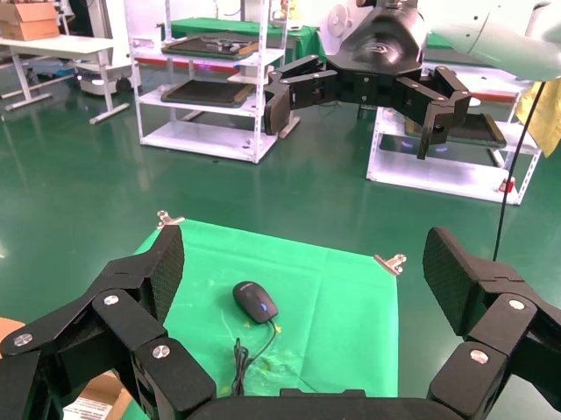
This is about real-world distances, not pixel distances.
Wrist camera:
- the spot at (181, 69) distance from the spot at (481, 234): 326cm
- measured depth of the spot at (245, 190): 232cm
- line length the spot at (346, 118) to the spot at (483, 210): 157cm
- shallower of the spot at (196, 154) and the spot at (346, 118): the spot at (196, 154)
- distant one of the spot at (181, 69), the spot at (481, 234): the spot at (181, 69)
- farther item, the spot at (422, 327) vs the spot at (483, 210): the spot at (483, 210)
